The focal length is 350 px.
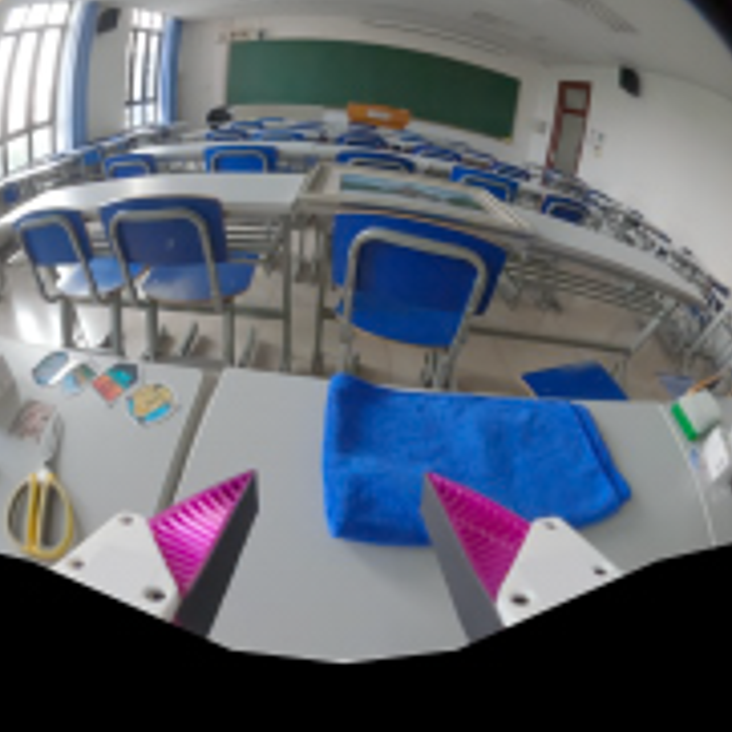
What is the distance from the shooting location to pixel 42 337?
1.337 meters

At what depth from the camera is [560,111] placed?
460.4cm

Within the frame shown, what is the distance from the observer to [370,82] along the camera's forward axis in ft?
15.940

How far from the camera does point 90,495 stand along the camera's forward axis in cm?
20.3

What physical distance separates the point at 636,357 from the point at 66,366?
2932mm

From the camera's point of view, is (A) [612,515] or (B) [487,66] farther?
(B) [487,66]

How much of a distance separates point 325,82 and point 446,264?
636.0 cm

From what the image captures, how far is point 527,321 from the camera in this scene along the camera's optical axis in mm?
2112

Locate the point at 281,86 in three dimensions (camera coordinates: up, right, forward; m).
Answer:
(4.986, -1.452, 4.736)

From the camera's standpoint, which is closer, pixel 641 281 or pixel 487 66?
pixel 641 281

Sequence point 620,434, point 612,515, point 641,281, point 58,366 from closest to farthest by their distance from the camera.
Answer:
point 612,515 < point 58,366 < point 620,434 < point 641,281

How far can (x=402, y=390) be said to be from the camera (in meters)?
0.337

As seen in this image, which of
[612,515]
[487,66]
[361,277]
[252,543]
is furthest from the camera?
[487,66]

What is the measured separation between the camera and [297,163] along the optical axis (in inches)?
65.16

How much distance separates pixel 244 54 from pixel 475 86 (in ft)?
14.421

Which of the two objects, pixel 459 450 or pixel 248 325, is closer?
pixel 459 450

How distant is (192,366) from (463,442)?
111.0cm

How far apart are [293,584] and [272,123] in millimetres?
3917

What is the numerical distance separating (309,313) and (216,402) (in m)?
1.533

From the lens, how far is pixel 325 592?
198 millimetres

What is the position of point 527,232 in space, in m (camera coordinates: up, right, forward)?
(0.348, 0.440, 0.830)

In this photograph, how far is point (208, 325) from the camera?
1.599m

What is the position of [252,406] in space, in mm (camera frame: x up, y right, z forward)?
(-38, -103, 311)
